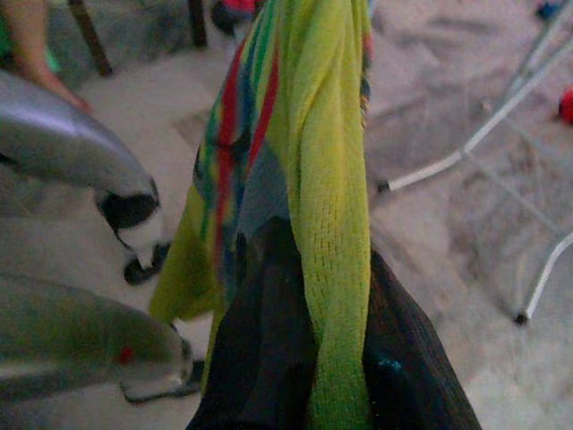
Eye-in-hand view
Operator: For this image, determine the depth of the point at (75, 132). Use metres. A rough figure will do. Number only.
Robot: 0.41
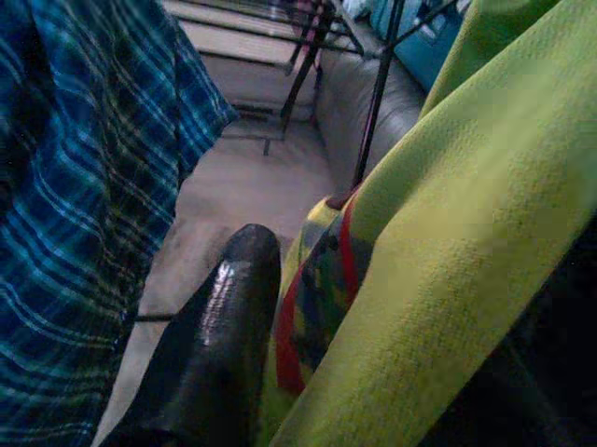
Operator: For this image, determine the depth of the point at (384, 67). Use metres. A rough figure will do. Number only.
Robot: 0.66
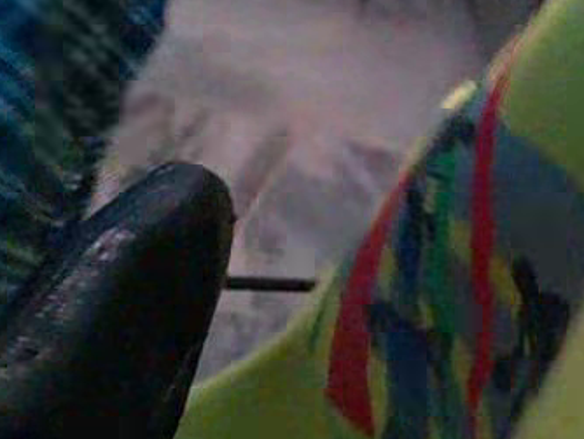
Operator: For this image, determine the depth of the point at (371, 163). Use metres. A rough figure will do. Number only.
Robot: 0.93
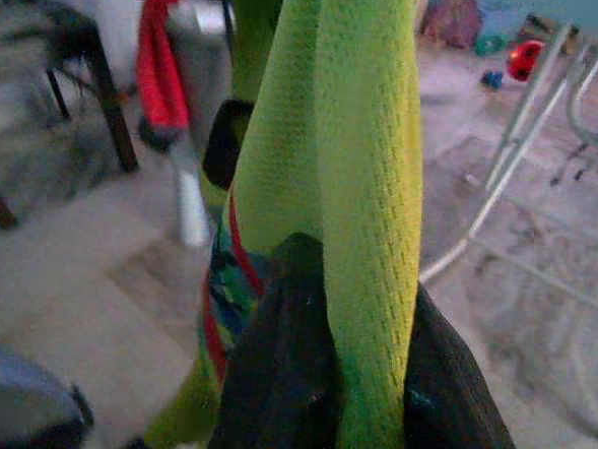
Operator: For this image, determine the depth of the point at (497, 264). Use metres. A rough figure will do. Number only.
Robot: 1.04
